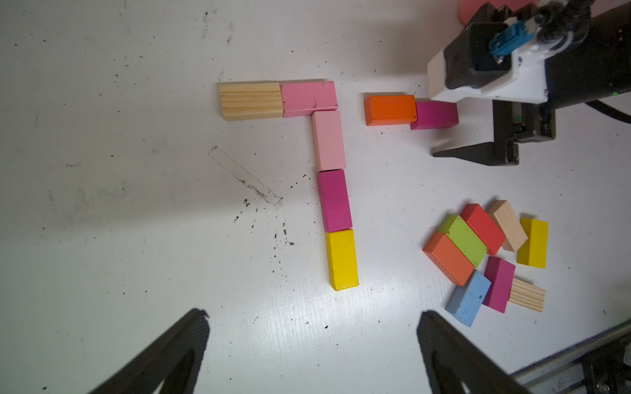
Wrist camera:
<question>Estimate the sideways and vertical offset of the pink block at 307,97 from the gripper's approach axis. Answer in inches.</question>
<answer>The alignment correction needed for the pink block at 307,97 in the end effector's frame is 0.3 in left and 2.8 in up.</answer>
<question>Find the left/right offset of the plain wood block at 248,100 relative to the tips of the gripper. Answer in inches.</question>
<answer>2.6 in left, more or less.</answer>
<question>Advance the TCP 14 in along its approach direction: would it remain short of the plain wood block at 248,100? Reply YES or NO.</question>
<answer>NO</answer>
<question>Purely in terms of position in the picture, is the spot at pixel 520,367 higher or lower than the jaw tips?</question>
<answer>The spot at pixel 520,367 is lower in the picture.</answer>
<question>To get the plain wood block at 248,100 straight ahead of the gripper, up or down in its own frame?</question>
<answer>It's up in the gripper's frame.</answer>
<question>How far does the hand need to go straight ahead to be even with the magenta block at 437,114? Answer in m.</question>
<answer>0.223 m more.</answer>
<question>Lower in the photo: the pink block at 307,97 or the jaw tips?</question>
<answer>In the photo, the jaw tips appear lower than the pink block at 307,97.</answer>
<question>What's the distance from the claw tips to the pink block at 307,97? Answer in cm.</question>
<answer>Approximately 20.4 cm.</answer>
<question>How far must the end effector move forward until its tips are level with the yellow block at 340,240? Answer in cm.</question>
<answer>Around 12.8 cm to go.</answer>
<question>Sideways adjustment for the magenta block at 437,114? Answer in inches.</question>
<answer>Approximately 6.0 in right.</answer>
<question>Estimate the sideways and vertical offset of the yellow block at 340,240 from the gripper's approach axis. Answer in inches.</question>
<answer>It's 1.1 in right and 2.3 in down in the gripper's frame.</answer>
